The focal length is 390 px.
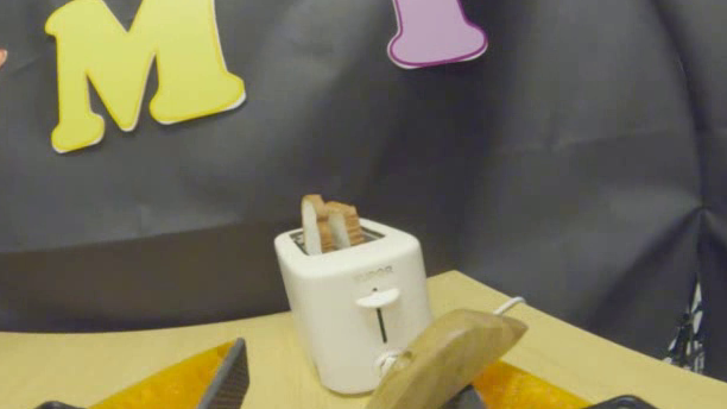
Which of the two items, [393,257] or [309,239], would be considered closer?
[393,257]

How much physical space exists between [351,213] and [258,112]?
0.221 m

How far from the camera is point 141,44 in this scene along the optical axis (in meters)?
0.485

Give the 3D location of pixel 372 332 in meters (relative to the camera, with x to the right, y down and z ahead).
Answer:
(0.010, 0.130, 0.336)

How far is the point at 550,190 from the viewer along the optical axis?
1.856ft

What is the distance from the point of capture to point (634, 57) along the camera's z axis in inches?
20.26

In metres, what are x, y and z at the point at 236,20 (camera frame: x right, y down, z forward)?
(-0.178, -0.306, 0.492)

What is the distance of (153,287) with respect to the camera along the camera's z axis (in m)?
0.536

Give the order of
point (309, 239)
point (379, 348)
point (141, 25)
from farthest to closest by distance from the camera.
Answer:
1. point (141, 25)
2. point (309, 239)
3. point (379, 348)

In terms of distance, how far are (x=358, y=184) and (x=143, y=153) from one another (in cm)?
32.3

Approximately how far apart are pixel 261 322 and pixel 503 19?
643mm

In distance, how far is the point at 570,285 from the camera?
0.574 m

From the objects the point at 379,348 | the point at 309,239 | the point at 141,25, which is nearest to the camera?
the point at 379,348

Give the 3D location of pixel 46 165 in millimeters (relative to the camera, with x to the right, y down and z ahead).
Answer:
(-524, -74, 490)

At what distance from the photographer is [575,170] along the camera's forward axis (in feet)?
1.825

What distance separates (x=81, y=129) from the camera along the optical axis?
0.492 meters

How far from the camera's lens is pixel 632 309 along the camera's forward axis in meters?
0.558

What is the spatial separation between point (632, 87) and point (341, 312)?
613 mm

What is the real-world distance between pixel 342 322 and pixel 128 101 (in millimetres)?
473

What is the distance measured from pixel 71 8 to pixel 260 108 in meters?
0.452

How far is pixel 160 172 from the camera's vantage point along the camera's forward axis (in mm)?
512

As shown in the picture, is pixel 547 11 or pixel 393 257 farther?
pixel 547 11

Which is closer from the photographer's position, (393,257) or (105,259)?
(393,257)
